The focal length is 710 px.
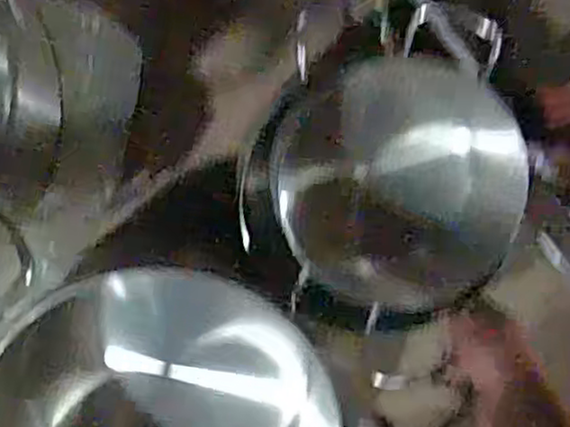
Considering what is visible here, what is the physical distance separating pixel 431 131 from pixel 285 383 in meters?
0.306

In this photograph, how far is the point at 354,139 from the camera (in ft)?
2.260

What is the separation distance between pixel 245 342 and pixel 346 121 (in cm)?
26.1

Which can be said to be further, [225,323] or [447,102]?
[225,323]

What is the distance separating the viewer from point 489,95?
26.72 inches

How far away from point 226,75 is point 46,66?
22.6 cm

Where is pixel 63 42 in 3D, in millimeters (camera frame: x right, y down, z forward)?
(-167, -129, 519)

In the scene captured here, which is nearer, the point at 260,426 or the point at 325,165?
the point at 325,165

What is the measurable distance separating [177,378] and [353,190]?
279 mm

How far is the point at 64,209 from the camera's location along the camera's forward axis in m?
0.544

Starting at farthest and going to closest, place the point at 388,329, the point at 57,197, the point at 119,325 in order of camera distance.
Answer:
the point at 119,325 > the point at 388,329 > the point at 57,197

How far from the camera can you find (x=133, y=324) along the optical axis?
751mm

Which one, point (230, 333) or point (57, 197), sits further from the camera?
point (230, 333)

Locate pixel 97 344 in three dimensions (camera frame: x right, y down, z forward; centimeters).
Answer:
(-19.8, 13.9, 74.3)

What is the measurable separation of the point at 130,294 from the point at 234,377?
144 millimetres

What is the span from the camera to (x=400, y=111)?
684 millimetres

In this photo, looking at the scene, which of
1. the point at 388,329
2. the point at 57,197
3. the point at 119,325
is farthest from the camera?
the point at 119,325

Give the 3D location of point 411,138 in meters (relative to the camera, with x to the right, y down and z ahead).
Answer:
(0.122, -0.072, 0.690)

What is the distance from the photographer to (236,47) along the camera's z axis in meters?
0.703

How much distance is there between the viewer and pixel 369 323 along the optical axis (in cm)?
63.0

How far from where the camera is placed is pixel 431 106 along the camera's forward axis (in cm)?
68.3

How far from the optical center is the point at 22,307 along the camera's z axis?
0.541 metres

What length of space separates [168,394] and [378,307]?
271 mm
